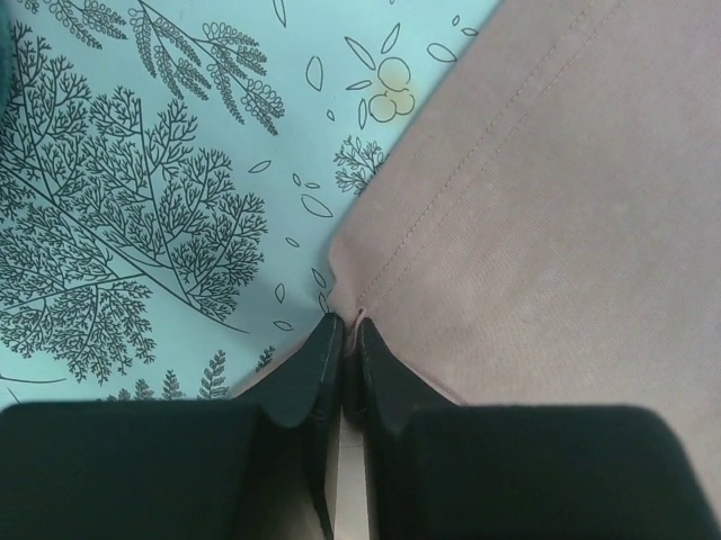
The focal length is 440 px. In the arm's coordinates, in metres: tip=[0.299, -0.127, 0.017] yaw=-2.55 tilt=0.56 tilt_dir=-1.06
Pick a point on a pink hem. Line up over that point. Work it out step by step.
Pink hem: at (364, 302)
Where the gripper would land: (347, 324)
Offset right in the image ≈ 0.006 m
Offset up in the image ≈ 0.008 m
Image right, in the arm's axes = (cos(yaw), sin(yaw)) = (cos(-2.55), sin(-2.55)) = (-0.830, -0.558)
Image up, in the arm's axes = (-sin(yaw), cos(yaw)) = (0.558, -0.830)
Move = offset right * image right + offset up * image up = 0.006 * (-0.830, -0.558) + 0.008 * (0.558, -0.830) = (-0.001, -0.010) m
Goal = tip + move = (0.299, -0.127) + (-0.001, -0.010) = (0.298, -0.137) m
Length of the move = sqrt((-0.001)^2 + (-0.010)^2) = 0.010 m
Lined up before the move (within 0.02 m)? 0.010 < 0.02, so yes
